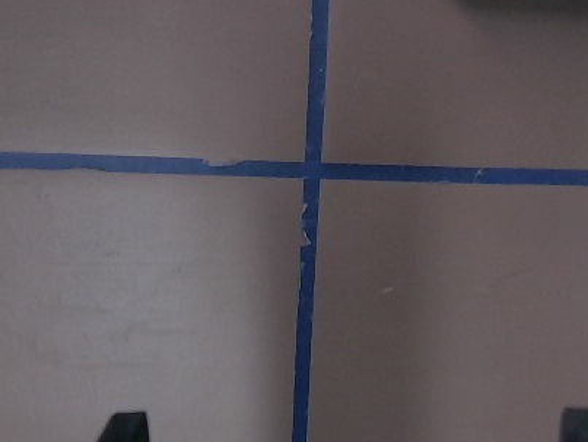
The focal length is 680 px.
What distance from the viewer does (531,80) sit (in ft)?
1.308

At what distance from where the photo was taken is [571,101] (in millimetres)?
402

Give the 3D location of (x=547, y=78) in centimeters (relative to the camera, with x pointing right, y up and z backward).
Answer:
(14.7, 8.3, -39.9)

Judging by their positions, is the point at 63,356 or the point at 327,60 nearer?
the point at 327,60

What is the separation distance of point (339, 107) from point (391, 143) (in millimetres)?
38

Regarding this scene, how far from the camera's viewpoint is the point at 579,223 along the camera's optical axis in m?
0.417

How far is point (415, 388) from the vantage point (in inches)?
17.15

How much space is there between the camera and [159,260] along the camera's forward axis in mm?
411

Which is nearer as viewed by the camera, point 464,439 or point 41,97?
point 41,97

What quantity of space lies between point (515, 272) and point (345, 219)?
11.3cm

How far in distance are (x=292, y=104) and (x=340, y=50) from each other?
0.132 ft

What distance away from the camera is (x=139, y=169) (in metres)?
0.400

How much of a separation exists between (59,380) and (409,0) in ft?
1.013

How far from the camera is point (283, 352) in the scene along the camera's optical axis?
1.400 ft

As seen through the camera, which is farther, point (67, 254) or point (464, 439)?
point (464, 439)

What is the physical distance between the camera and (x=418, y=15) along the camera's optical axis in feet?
1.276

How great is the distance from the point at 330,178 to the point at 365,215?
31 millimetres

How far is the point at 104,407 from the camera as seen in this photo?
430 mm

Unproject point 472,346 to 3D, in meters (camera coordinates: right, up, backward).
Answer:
(0.114, -0.080, -0.431)

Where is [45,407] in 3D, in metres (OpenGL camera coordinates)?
(-0.157, -0.118, -0.428)

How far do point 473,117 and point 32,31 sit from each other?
252 millimetres
